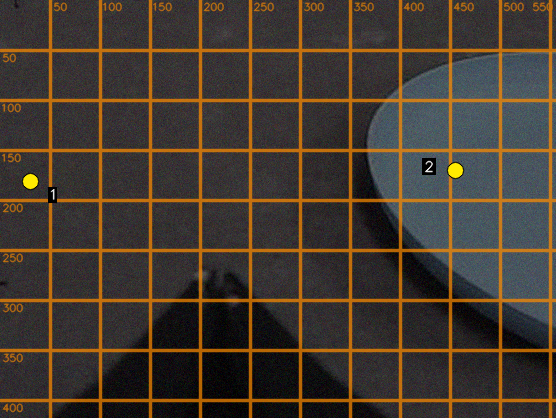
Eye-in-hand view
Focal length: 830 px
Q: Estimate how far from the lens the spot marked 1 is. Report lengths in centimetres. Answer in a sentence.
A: The distance from the camera to the spot marked 1 is 34.6 cm.
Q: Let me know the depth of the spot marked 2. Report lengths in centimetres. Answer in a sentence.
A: The distance from the camera to the spot marked 2 is 36.3 cm.
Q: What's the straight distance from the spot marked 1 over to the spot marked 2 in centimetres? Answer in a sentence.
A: The vector from the spot marked 1 to the spot marked 2 has a length of 18.0 cm.
